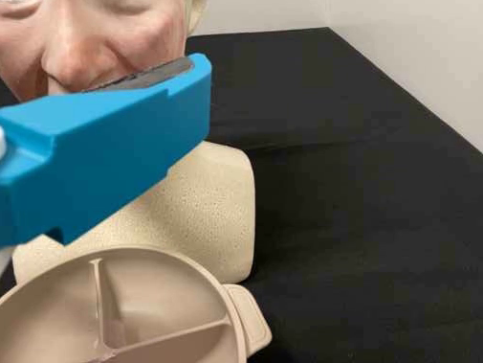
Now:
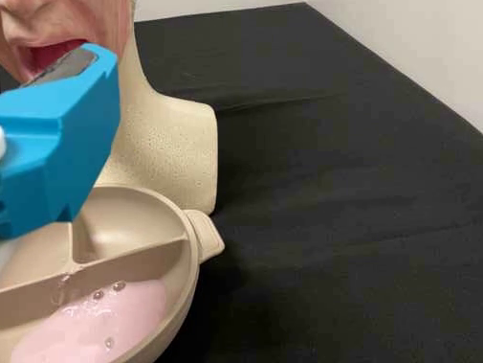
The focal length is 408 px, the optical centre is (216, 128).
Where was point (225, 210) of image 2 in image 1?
[261, 275]
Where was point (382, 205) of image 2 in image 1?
[435, 280]
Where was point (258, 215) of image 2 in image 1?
[299, 283]
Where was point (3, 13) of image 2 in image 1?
[51, 80]
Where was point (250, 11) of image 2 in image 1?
[272, 34]
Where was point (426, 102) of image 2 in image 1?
[469, 154]
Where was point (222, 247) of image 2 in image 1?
[269, 337]
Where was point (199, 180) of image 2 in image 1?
[236, 242]
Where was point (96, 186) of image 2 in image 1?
[126, 245]
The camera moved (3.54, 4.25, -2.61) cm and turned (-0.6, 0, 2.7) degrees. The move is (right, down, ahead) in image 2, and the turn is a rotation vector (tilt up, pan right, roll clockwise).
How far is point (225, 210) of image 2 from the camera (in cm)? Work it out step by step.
Same point in image 1: (261, 275)
Lens distortion: small
Without the rotation = (261, 275) rotated by (0.6, 0, -2.7) degrees = (268, 268)
Shift in y = 268 - 210 = 58 px
Pixels from centre = 268 - 128 = 140 px
Depth = (focal length * move down - pixels from centre * move ahead) / shift = (408 * 4.25 - 140 * (-2.61)) / 58 = (1734 - (-365.4)) / 58 = 2099.4 / 58 = 36.2 cm
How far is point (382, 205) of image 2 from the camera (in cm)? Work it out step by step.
Same point in image 1: (435, 280)
Lens distortion: too large to triangulate
Depth: about 35.7 cm
